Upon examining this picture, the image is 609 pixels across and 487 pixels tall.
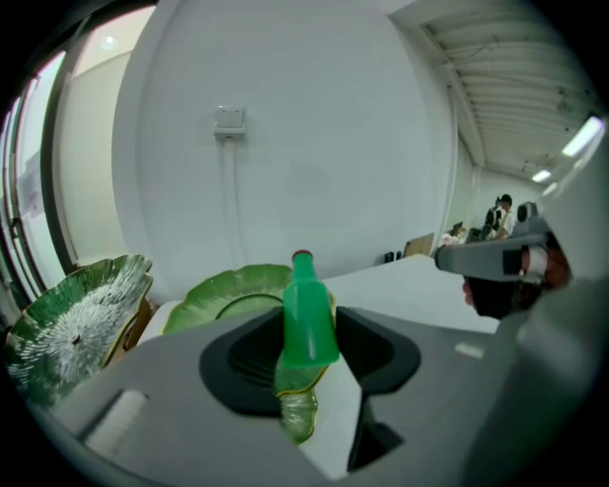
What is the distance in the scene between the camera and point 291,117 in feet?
1.230

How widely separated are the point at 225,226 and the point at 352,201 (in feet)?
1.629

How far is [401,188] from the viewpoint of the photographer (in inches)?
28.13

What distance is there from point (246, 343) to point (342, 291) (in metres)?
0.431

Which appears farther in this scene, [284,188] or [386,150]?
[386,150]

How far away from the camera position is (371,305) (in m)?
0.377

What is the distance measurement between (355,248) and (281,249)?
0.375 m

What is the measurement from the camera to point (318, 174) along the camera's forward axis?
1.579 ft

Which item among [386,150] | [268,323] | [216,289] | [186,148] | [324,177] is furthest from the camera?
[386,150]

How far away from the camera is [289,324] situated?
3.43 inches

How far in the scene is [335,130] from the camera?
44.6 cm

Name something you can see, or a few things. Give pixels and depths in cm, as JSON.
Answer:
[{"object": "small green bottle", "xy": [307, 313], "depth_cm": 8.9}]

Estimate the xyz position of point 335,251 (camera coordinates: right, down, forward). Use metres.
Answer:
(0.137, 0.060, 0.632)

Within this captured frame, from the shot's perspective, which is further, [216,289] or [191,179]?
[191,179]

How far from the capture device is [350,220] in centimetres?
61.3

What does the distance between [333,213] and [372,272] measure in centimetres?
28.7

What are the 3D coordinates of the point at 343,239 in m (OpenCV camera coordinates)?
(0.176, 0.005, 0.631)

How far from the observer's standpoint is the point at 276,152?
1.313ft
